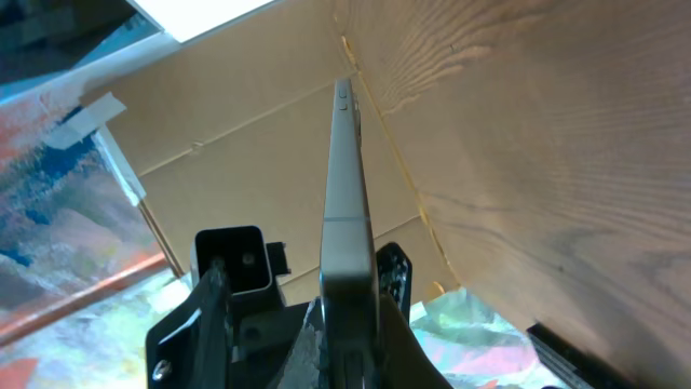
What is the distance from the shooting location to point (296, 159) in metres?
0.767

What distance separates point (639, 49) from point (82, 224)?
0.951m

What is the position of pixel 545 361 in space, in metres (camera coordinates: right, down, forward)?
(0.293, 0.242, 0.499)

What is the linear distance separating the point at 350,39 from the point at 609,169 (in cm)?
60.5

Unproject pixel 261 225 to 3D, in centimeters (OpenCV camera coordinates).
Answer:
(-17.8, 7.1, 77.9)

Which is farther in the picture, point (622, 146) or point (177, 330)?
point (622, 146)

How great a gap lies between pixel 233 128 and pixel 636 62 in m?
0.678

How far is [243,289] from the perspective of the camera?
204 mm

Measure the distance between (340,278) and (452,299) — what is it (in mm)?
933

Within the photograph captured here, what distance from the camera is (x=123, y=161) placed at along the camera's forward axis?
74.3 cm

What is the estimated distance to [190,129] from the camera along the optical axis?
739mm

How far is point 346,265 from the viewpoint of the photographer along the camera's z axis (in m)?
0.065

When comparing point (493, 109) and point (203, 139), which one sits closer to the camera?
point (493, 109)

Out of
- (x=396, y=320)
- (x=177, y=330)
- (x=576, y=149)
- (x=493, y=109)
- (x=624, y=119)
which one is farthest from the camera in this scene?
(x=493, y=109)

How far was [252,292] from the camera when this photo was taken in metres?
0.205

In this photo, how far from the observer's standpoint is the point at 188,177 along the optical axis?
75.3 cm

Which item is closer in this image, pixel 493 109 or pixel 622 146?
pixel 622 146

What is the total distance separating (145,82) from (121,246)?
0.363 m

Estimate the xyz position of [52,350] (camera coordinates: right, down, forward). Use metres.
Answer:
(-0.680, 0.369, 0.815)

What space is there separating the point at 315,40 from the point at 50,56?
1.780ft

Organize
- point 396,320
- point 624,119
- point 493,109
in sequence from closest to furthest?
point 396,320 < point 624,119 < point 493,109

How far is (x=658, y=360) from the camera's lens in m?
0.308

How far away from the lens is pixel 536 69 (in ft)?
0.925
